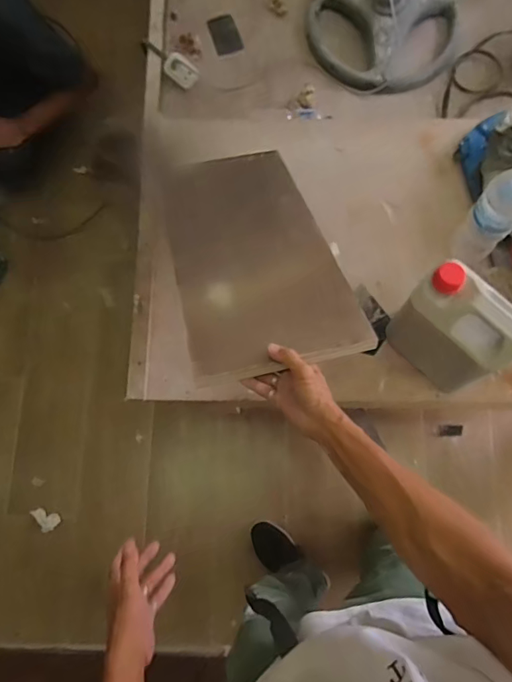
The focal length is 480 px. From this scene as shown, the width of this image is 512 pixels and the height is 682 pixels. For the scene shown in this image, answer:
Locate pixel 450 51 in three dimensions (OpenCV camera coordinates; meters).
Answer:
(0.522, -0.772, 1.309)

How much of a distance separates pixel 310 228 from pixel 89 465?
1.038 metres

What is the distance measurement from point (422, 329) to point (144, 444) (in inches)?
34.80

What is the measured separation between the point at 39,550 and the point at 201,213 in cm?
110.1

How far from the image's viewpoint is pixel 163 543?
1336 mm

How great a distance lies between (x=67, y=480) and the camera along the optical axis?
1.418 metres

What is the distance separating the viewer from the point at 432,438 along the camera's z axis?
4.525 feet

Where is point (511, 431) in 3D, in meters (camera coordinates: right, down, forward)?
(0.753, 0.268, 1.375)

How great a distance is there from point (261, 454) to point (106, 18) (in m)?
1.738

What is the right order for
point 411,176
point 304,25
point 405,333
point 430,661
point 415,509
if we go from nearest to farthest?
1. point 430,661
2. point 415,509
3. point 405,333
4. point 411,176
5. point 304,25

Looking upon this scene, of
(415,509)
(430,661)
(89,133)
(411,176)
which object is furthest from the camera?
(89,133)

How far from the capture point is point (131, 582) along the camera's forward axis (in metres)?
0.576

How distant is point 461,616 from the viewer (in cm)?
40.6

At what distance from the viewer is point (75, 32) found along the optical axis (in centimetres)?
192.5

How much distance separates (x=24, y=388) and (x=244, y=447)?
2.300ft

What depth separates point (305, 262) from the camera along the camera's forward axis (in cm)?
73.8

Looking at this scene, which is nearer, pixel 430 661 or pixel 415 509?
pixel 430 661

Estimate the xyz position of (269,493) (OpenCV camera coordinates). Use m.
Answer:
(0.039, 0.440, 1.353)

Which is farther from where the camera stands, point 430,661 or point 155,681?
point 155,681

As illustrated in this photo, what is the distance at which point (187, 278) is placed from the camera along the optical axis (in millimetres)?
730

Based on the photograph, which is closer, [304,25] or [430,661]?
[430,661]

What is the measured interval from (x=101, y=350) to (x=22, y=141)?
0.676 meters

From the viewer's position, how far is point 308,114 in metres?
1.233
